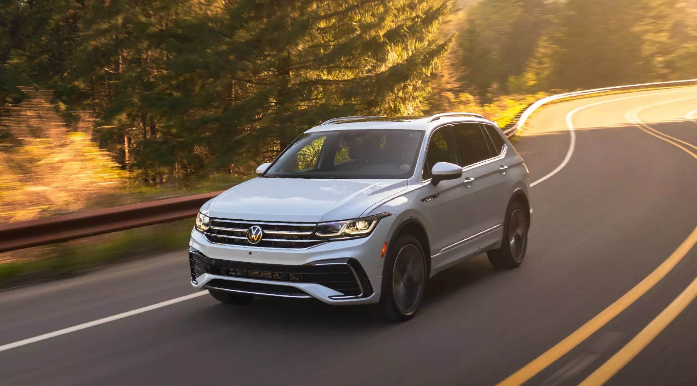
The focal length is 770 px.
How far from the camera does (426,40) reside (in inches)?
1053

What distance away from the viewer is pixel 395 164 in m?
7.24

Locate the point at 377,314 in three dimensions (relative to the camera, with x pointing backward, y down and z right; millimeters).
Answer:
(-6480, 1020, 244)

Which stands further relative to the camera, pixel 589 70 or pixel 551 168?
pixel 589 70

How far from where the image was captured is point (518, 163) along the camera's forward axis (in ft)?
30.4

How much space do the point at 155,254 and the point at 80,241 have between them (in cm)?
92

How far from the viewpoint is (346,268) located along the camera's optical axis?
6.04 metres

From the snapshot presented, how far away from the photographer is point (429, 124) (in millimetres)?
7750

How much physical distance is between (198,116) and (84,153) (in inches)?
525

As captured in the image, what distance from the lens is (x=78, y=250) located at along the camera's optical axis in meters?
9.12

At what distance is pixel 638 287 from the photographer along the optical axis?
791cm

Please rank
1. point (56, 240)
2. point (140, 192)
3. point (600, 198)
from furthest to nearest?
point (600, 198)
point (140, 192)
point (56, 240)

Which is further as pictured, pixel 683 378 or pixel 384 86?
pixel 384 86

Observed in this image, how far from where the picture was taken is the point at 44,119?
39.1 ft

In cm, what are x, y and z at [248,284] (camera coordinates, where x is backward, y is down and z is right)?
(-625, 74, -81)

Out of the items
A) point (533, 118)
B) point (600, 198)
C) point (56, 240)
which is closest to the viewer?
point (56, 240)

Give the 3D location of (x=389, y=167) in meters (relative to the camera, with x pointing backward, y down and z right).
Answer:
(-7.23, -0.24, 0.38)

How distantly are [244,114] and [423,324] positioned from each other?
1822 centimetres

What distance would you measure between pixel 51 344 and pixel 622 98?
4549 cm

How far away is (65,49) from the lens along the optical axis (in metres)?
28.2

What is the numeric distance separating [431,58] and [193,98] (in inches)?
313

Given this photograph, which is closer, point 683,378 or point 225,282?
point 683,378

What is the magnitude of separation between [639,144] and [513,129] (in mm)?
4399
